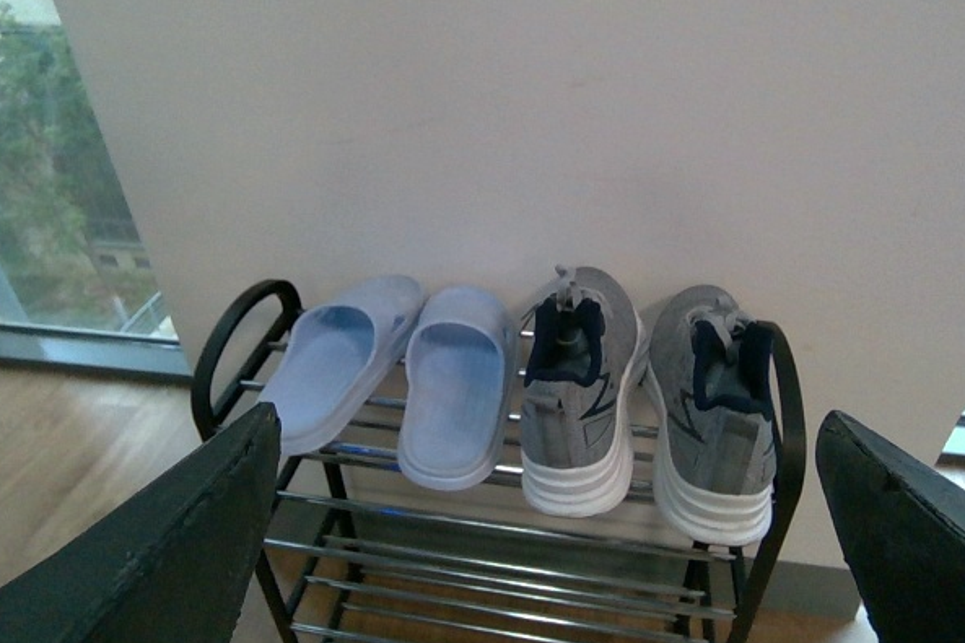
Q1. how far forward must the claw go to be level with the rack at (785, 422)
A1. 269 mm

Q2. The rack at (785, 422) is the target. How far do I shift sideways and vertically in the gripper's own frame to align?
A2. right by 194 mm, then down by 244 mm

